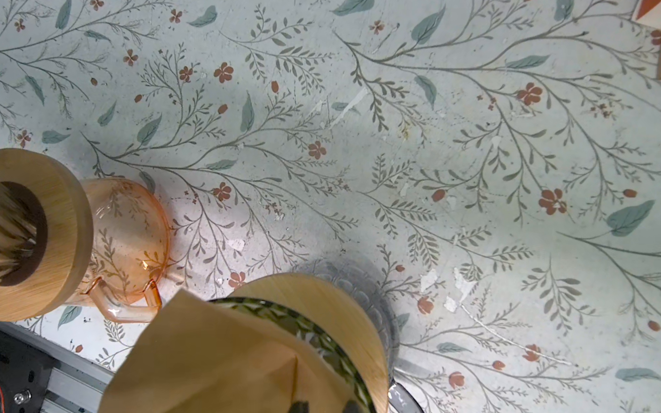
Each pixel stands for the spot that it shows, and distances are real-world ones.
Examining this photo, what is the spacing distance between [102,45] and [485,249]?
1.232ft

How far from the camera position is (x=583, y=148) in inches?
9.55

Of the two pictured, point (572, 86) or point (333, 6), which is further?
point (333, 6)

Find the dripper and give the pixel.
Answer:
(349, 322)

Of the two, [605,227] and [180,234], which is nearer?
[605,227]

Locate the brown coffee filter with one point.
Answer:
(198,403)

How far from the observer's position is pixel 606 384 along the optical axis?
0.227m

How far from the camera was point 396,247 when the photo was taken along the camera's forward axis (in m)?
0.257

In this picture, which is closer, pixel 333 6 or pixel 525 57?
pixel 525 57

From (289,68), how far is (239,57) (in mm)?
46

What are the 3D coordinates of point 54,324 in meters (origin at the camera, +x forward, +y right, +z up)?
(0.300, -0.263, -0.106)

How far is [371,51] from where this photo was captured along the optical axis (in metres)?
0.272

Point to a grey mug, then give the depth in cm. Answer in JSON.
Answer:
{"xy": [360, 274], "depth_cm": 26.0}

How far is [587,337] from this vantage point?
0.760ft

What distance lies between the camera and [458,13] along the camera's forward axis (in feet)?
0.867

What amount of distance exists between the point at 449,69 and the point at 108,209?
30.8 cm

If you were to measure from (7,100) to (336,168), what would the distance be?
0.334 meters

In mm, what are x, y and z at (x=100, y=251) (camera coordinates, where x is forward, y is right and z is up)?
(297, -212, -40)

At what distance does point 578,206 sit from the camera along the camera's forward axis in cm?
24.0

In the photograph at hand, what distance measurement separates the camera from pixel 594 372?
0.229 m
